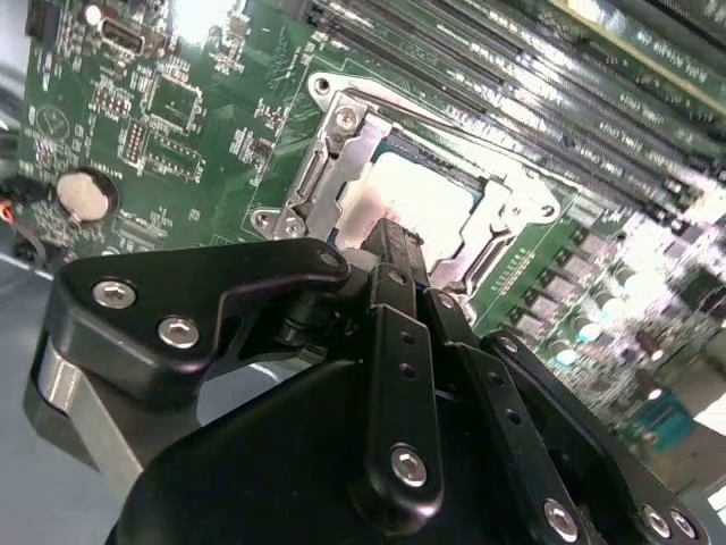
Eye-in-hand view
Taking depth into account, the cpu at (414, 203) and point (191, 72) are 3.6 inches apart.
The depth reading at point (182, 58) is 6.1 inches.
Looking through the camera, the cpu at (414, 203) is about 6.5 inches away.
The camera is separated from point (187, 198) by 7.1 inches.
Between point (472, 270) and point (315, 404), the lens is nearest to point (315, 404).
